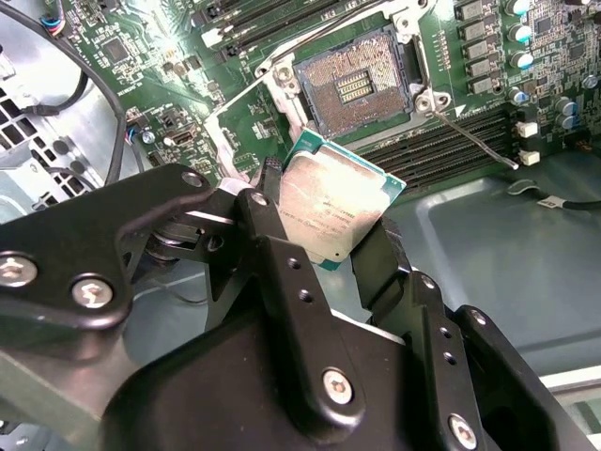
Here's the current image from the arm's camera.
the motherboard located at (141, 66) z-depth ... 22cm
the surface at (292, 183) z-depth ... 14cm
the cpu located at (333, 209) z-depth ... 15cm
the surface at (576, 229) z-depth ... 20cm
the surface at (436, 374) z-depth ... 8cm
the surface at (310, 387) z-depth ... 6cm
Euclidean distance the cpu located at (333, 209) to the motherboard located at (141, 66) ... 16cm
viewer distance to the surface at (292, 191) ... 14cm
